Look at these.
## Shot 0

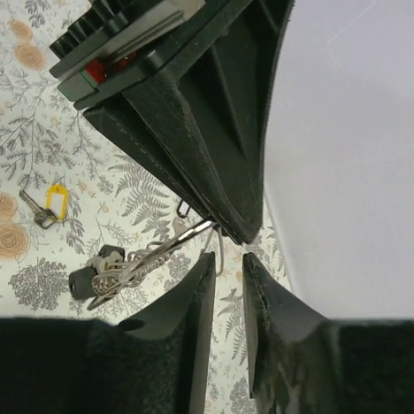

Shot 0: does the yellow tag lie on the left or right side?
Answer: Left
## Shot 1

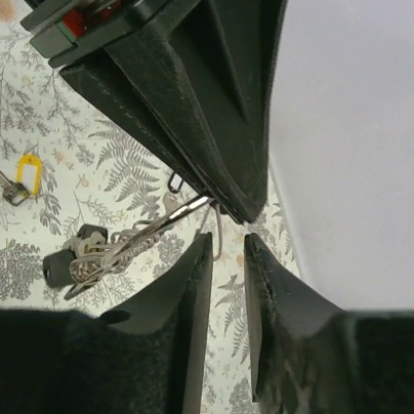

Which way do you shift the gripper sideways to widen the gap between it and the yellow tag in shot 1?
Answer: Right
